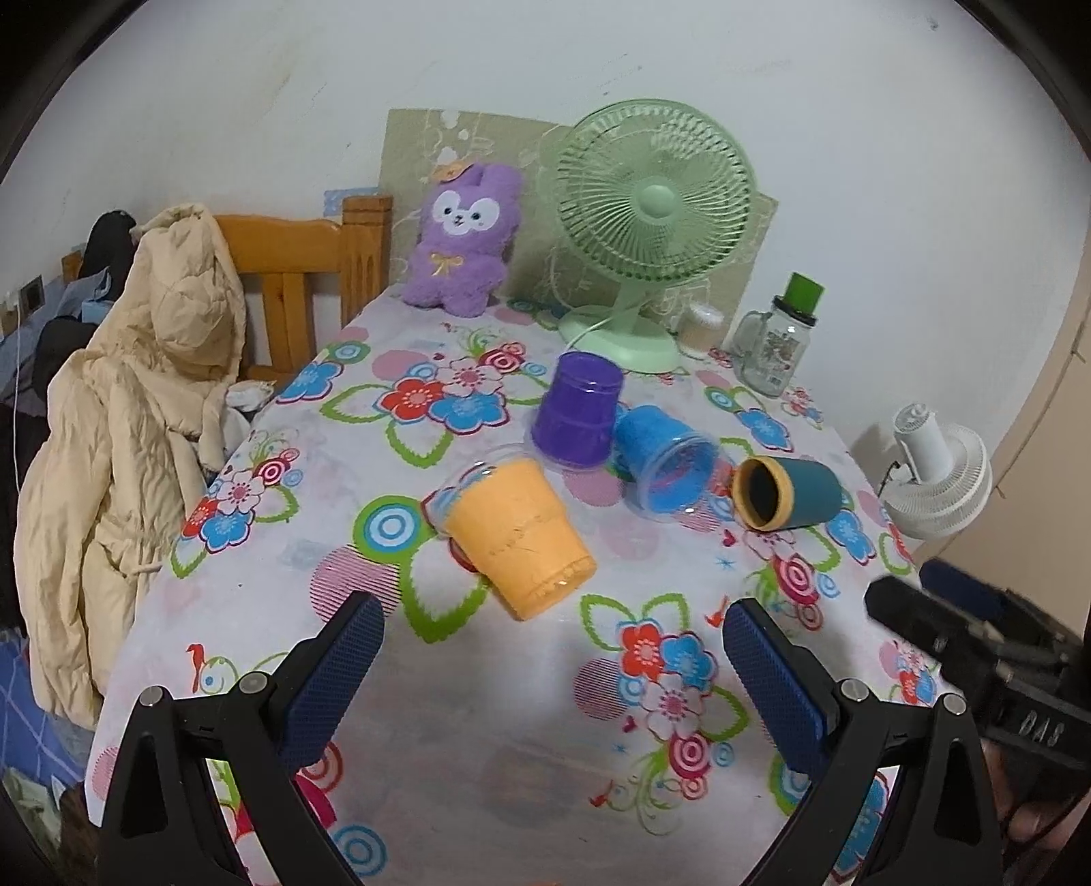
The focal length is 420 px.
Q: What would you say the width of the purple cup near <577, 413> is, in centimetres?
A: 6.0
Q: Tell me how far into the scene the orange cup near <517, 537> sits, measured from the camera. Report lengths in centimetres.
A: 21.4
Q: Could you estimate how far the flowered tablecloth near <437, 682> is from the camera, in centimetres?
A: 19.9
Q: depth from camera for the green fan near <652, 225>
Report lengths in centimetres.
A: 35.4
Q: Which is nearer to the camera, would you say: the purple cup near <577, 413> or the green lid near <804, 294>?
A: purple cup
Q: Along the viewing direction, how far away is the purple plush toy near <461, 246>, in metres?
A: 0.470
